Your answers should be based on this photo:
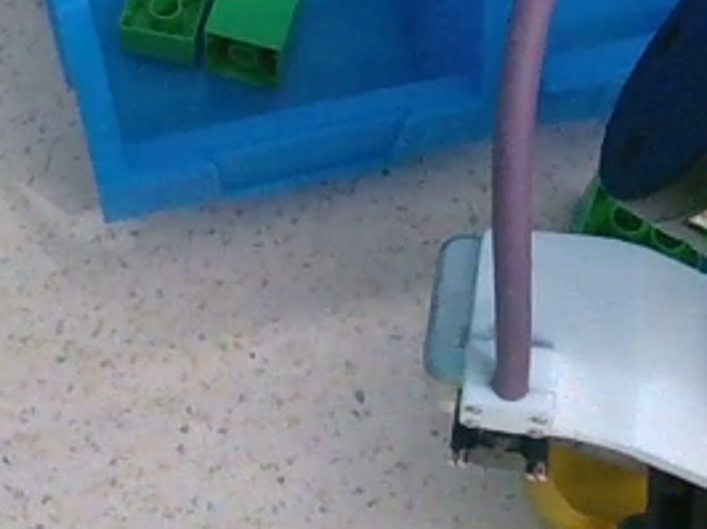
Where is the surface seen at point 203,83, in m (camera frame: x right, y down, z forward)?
(-0.063, -0.075, 0.424)

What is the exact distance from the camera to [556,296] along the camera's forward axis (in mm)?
243

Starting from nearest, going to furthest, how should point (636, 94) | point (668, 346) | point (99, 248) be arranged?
point (636, 94) < point (668, 346) < point (99, 248)

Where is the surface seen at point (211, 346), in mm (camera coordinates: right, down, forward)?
(-53, 30, 386)

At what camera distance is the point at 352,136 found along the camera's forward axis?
37.8 centimetres

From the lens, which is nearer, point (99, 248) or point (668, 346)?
point (668, 346)

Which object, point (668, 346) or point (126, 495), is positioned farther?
point (126, 495)

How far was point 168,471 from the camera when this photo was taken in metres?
0.368

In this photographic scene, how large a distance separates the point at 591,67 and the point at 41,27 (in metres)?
0.227

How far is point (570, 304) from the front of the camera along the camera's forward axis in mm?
243

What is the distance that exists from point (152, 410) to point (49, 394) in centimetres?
3.8

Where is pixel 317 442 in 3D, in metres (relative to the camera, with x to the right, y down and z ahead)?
(-0.014, 0.063, 0.378)

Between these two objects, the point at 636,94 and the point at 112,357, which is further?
the point at 112,357

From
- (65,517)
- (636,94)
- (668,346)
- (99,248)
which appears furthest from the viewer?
(99,248)

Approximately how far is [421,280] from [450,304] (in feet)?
0.495

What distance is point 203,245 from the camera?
0.401 meters

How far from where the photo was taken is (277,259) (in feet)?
1.319

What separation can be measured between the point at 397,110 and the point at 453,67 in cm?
3.6

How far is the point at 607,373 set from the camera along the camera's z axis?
0.783 feet

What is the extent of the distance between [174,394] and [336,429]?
0.196 ft

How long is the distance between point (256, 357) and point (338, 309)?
36 millimetres

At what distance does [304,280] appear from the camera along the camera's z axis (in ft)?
1.313

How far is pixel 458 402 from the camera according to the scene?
0.244m
